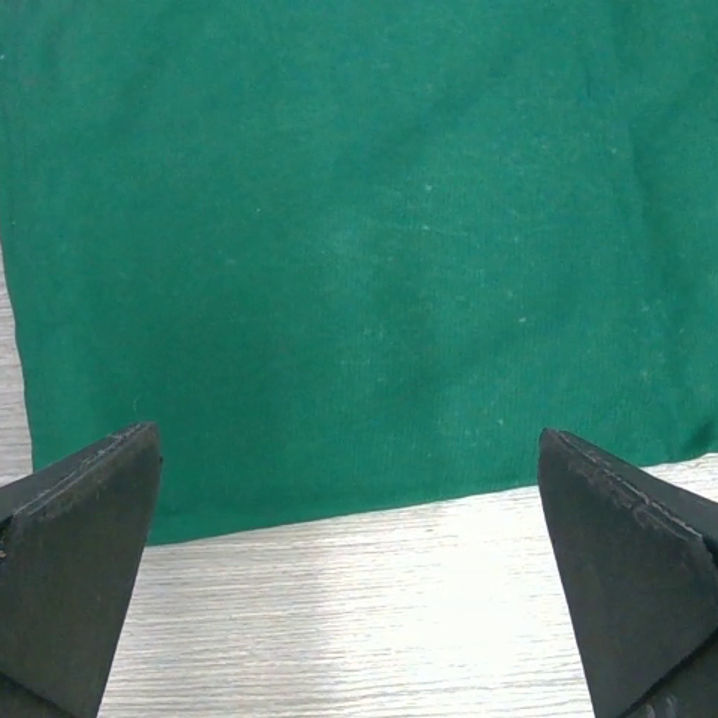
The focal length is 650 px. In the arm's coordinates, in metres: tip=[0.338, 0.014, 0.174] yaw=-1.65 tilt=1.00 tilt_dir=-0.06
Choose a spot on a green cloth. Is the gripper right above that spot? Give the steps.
Green cloth: pixel (407, 231)
Where the gripper would land: (362, 443)
Offset right in the image ≈ 0.022 m
Offset up in the image ≈ 0.101 m
Image right, in the arm's axes = (cos(yaw), sin(yaw)) = (cos(-1.65), sin(-1.65)) = (-0.079, -0.997)
Image up, in the arm's axes = (-sin(yaw), cos(yaw)) = (0.997, -0.079)
Move = offset right × image right + offset up × image up = 0.022 × (-0.079, -0.997) + 0.101 × (0.997, -0.079) = (0.099, -0.030) m
New position = tip + move = (0.338, 0.014) + (0.099, -0.030) = (0.437, -0.016) m
Length of the move = √(0.099² + (-0.030)²) = 0.103 m
Lined up (within 0.02 m)? 0.103 ≥ 0.02, so no
